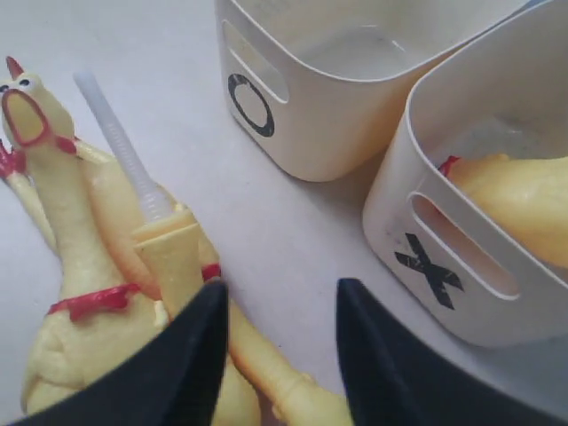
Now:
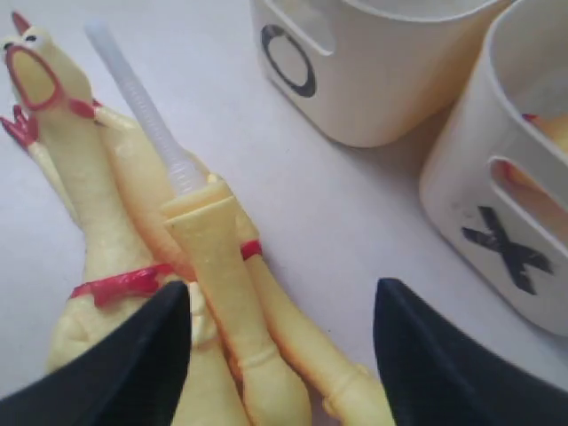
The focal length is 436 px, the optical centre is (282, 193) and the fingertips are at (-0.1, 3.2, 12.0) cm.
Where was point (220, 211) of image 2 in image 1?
[184, 236]
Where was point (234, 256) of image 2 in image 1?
[196, 276]
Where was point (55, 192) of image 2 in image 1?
[31, 218]
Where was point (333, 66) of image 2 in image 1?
[288, 112]
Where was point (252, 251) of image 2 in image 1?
[212, 273]
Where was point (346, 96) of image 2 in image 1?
[299, 137]
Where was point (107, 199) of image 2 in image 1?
[84, 225]
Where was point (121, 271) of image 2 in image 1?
[94, 289]
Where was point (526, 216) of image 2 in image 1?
[440, 242]
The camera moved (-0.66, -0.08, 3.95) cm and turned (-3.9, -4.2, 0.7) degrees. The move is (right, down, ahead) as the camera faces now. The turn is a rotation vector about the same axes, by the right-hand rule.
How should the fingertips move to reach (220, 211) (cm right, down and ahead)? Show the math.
Same point in image 1: (184, 236)
Lens distortion: small
With the camera's turn undone = (184, 236) rotated by (3.9, 4.2, -0.7) degrees = (218, 207)
Disparity in y = 207 - 211 = -4 px, too small to triangulate
Estimated depth: about 21.6 cm
Right of the camera = (x - centre x) * depth / focal length = (220 - 282) * 21.6 / 436 = -3.1 cm
Down from the camera = (y - centre y) * depth / focal length = (211 - 193) * 21.6 / 436 = 0.9 cm
Offset = (right, down, depth) - fingertips = (-3.1, 0.9, 21.6) - (-0.1, 3.2, 12.0) = (-3.0, -2.3, 9.6) cm
Between the fingers? no
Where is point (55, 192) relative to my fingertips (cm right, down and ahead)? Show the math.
Same point in image 1: (31, 218)
Lens distortion: small
With the camera's turn undone = (31, 218) rotated by (3.9, 4.2, -0.7) degrees = (72, 191)
Disparity in x = 72 - 55 = 17 px
Pixels from centre = 72 - 282 = -210 px
Depth = (focal length * move right - pixels from centre * move ahead) / disparity = (436 * (-0.66) - (-210) * 3.95) / 17 = (-287.76 - (-829.5)) / 17 = 541.74 / 17 = 31.9 cm
Right of the camera: about -16.4 cm
Down from the camera: about -0.1 cm
Offset = (right, down, depth) - fingertips = (-16.4, -0.1, 31.9) - (-0.1, 3.2, 12.0) = (-16.3, -3.3, 19.9) cm
Between the fingers? no
